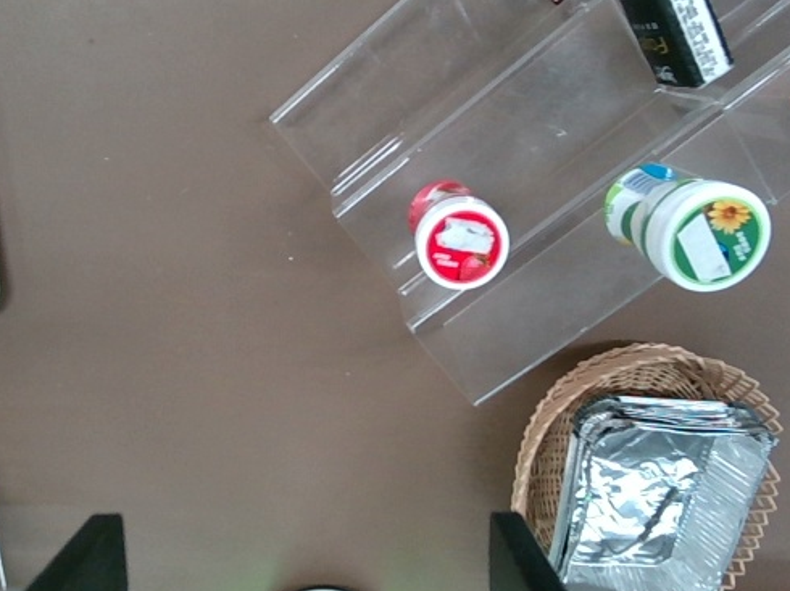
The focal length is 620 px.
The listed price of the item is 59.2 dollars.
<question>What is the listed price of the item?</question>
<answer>The listed price is 59.2 dollars.</answer>
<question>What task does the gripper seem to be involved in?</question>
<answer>Picking or placing small items</answer>
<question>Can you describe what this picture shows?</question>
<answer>A clear stepped stand holds a red-and-white container, a green-and-white container and a dark package, next to a wicker basket of foil trays on a brown surface.</answer>
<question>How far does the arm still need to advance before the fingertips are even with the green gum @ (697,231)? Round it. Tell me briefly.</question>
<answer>About 6 inches along the axis.</answer>
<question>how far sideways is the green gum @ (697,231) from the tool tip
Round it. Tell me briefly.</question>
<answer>Something like 7 inches to the right.</answer>
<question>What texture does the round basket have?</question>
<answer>It has a woven wicker texture.</answer>
